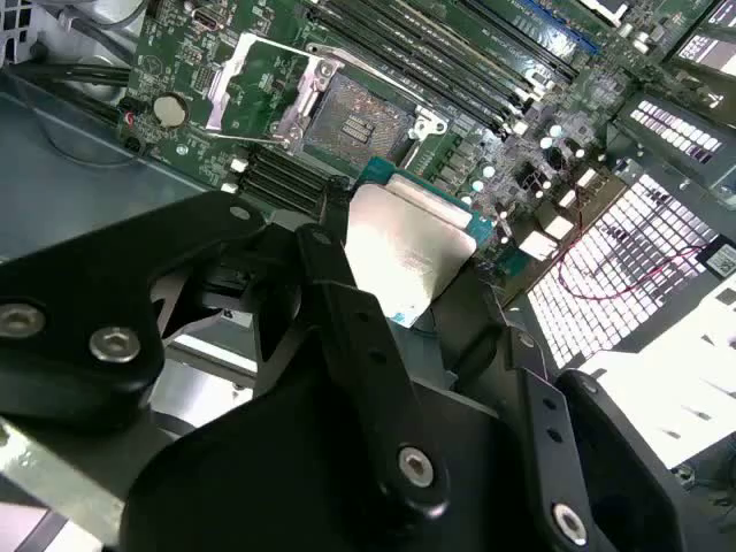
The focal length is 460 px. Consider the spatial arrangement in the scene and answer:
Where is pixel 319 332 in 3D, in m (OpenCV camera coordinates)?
(-0.009, 0.011, 0.084)

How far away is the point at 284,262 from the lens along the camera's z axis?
104 mm

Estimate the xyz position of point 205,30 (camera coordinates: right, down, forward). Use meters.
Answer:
(-0.097, -0.147, 0.274)

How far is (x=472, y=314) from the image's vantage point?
136 millimetres

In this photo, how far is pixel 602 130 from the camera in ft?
0.994

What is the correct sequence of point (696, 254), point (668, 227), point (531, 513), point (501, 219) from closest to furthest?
point (531, 513) < point (696, 254) < point (668, 227) < point (501, 219)

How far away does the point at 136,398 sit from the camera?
60 mm

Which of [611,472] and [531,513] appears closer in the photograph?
[531,513]

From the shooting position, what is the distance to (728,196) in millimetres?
214

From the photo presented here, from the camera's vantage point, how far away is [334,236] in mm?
114

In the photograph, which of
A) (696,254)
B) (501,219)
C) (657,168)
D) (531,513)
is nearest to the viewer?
(531,513)

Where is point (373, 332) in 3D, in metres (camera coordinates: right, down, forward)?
(0.001, 0.011, 0.082)

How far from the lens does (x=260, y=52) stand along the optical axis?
0.280 meters

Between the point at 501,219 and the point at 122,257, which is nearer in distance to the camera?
the point at 122,257

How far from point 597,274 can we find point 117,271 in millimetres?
277

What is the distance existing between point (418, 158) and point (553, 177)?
3.85 inches

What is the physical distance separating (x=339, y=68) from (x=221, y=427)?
262mm

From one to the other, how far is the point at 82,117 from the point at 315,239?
0.293 metres

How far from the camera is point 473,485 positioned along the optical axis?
0.235 ft

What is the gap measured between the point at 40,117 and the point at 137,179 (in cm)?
7.2

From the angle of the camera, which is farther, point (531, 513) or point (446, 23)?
point (446, 23)

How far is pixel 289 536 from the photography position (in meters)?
0.055

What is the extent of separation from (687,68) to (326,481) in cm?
30.2
